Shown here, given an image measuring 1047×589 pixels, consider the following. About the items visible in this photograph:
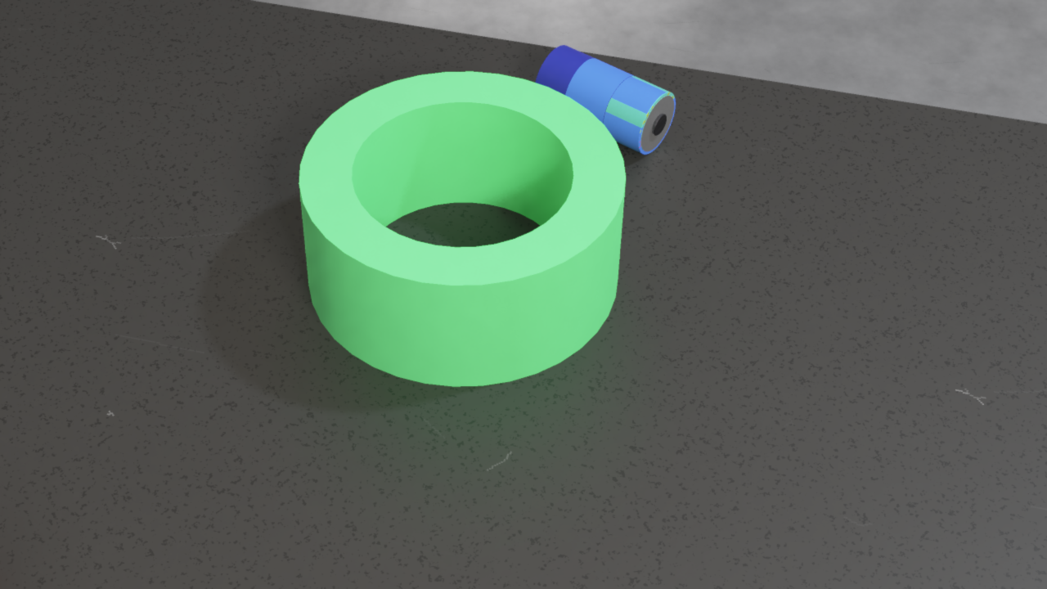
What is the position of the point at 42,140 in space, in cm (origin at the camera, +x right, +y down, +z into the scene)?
(-18.8, -6.0, 67.9)

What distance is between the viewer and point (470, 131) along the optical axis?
63.4 cm

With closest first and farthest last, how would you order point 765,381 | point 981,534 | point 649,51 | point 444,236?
point 981,534, point 765,381, point 444,236, point 649,51

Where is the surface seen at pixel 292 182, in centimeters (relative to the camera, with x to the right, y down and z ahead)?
(-8.8, -4.3, 66.5)

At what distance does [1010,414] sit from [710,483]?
10.8cm

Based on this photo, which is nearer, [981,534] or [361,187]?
[981,534]

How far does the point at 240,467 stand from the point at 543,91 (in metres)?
0.175

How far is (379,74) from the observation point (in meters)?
0.713

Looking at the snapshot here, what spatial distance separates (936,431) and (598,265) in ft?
0.412

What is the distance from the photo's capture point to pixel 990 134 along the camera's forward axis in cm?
69.3

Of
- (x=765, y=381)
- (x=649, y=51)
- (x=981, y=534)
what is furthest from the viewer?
(x=649, y=51)

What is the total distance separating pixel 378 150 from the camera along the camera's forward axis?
2.034 feet

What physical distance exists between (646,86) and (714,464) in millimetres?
169

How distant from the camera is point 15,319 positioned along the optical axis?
0.610 metres

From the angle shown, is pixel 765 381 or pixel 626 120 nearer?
pixel 765 381

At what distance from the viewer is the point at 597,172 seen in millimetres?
599

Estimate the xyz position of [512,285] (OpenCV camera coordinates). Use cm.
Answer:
(-0.4, -0.3, 56.2)

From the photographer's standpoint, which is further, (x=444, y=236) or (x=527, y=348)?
(x=444, y=236)

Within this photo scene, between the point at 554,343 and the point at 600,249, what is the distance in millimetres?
37

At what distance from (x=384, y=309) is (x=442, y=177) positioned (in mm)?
90

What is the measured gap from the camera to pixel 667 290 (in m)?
0.627

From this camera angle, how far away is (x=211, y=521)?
0.549m

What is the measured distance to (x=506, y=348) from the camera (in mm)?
582
